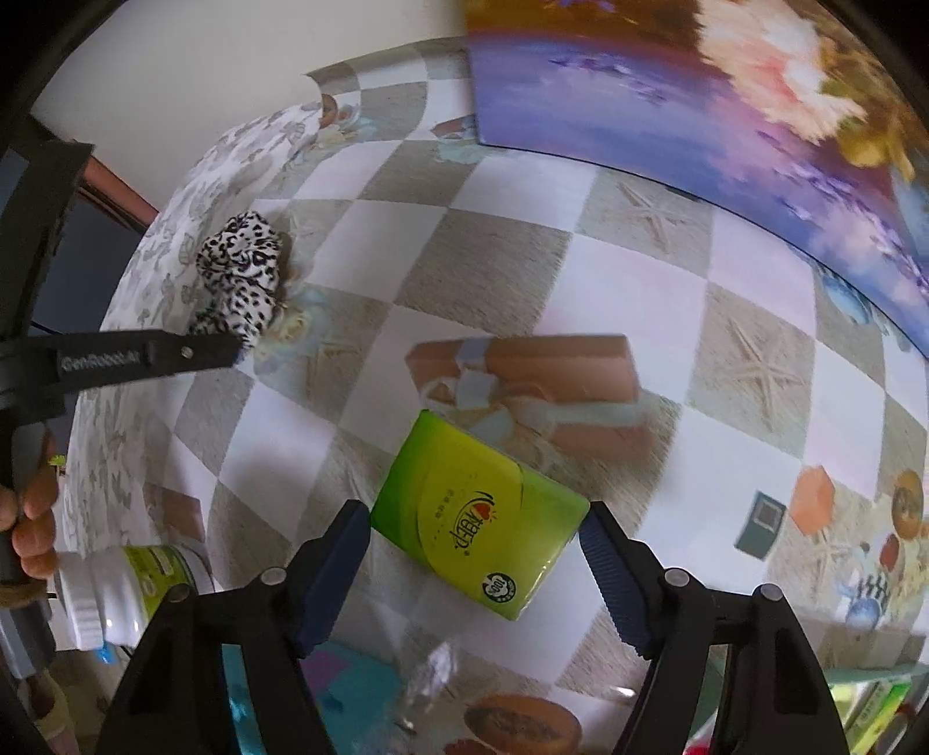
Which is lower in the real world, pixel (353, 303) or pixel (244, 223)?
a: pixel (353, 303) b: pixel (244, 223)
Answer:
a
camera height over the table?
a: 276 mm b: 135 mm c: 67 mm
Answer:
b
